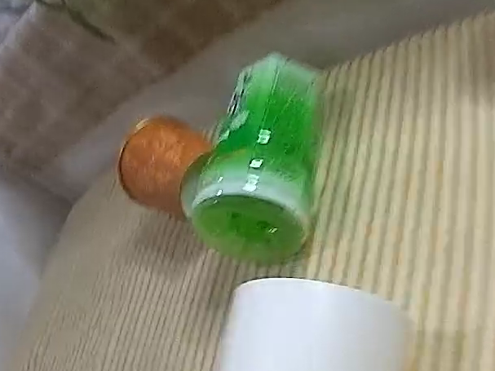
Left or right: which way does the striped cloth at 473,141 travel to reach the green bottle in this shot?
left
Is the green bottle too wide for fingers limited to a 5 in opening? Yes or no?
no
